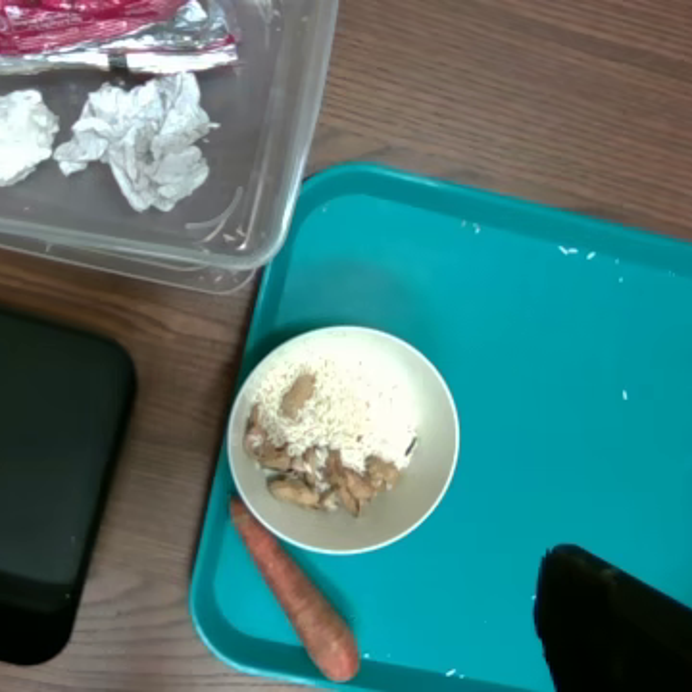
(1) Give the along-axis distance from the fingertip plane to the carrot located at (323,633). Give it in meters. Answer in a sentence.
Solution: Looking down the gripper's axis, the fingertips are behind the carrot located at (323,633) by 0.174m.
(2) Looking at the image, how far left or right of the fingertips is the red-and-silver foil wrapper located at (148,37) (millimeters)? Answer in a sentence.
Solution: The lateral move that lines the hand up with the red-and-silver foil wrapper located at (148,37) is 52mm to the left.
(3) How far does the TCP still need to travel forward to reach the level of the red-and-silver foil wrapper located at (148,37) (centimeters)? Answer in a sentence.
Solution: The approach-axis offset between the TCP and the red-and-silver foil wrapper located at (148,37) is 26.7cm.
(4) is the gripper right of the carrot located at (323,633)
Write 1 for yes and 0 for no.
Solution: 0
